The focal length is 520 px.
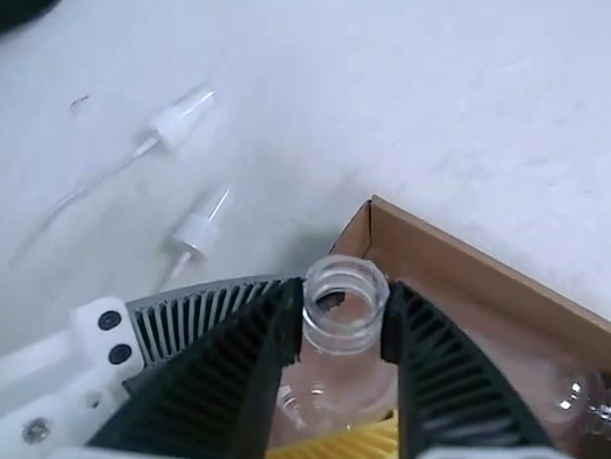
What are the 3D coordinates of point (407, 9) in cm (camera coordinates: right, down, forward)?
(6.7, -14.3, 34.2)

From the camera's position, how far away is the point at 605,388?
24.0 centimetres

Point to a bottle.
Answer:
(332, 395)

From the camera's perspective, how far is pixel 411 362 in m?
0.104

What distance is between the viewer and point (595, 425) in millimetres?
236

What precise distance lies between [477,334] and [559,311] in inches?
2.01

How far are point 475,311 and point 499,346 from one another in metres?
0.021

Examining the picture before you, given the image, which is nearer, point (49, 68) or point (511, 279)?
point (511, 279)

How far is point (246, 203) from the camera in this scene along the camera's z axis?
0.307 m

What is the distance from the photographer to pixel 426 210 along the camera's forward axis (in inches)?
11.35

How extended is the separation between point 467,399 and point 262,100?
0.888 ft

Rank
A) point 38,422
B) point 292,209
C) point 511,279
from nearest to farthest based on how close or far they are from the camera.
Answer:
point 38,422 → point 511,279 → point 292,209

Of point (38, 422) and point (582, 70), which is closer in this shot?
point (38, 422)

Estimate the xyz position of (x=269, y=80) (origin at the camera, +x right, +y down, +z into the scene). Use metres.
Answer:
(-0.023, -0.094, 0.337)

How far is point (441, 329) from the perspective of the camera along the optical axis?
0.378 feet

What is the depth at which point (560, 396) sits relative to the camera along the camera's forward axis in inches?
9.56

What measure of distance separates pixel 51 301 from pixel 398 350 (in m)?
0.247

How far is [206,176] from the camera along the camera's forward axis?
318 millimetres
